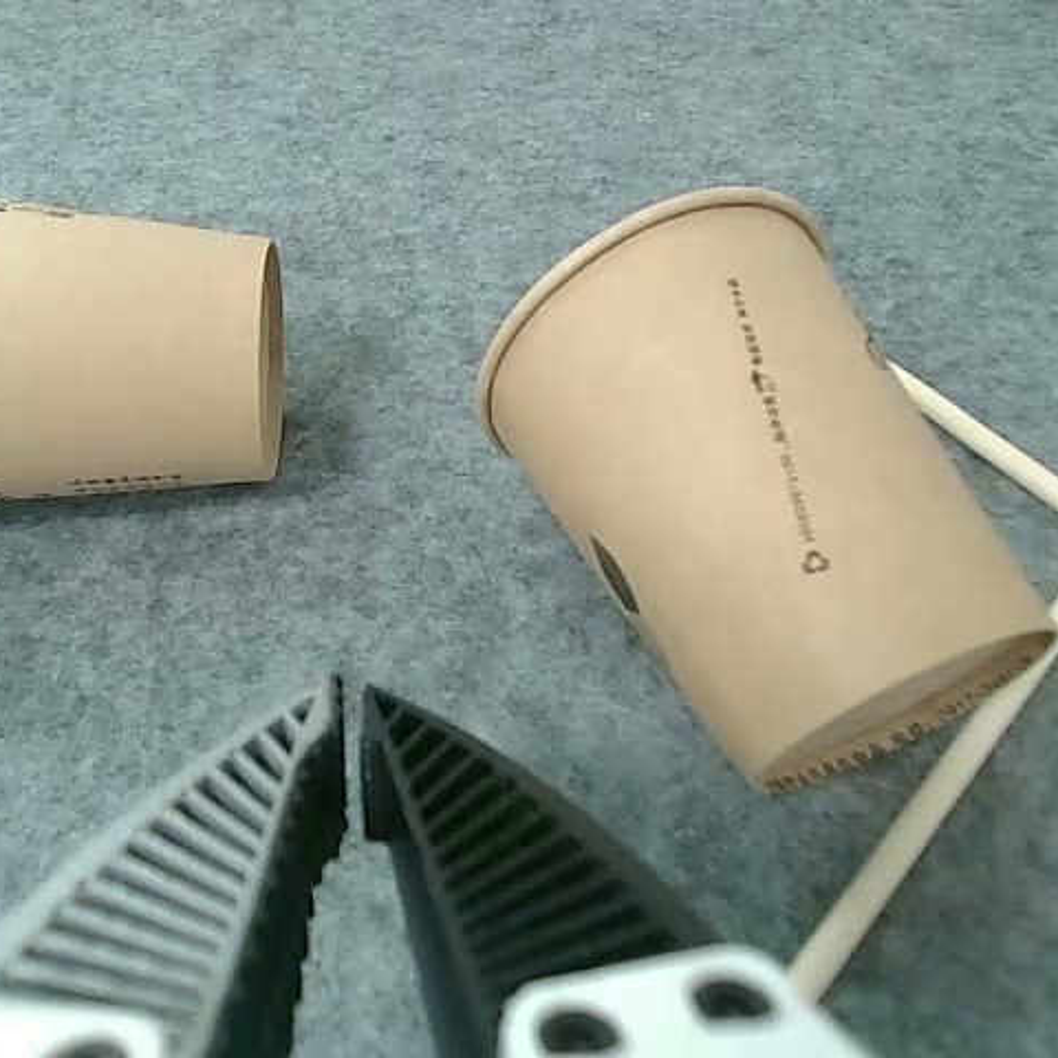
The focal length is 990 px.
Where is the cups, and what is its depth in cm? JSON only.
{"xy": [29, 342], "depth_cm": 18.6}
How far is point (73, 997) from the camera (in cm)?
8.0
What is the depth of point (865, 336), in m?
0.17
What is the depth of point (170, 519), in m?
0.23
